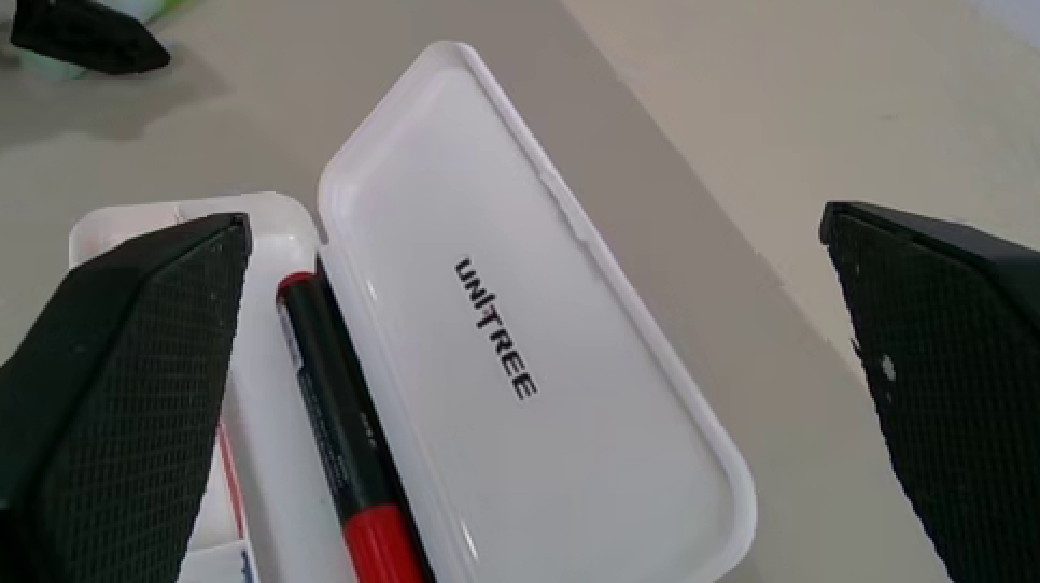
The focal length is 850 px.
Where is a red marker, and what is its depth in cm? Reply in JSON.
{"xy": [352, 452], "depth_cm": 25.6}
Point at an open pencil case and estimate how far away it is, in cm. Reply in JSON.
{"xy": [526, 375], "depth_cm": 24.4}
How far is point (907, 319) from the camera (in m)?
0.083
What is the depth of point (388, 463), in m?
0.257
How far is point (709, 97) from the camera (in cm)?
48.2
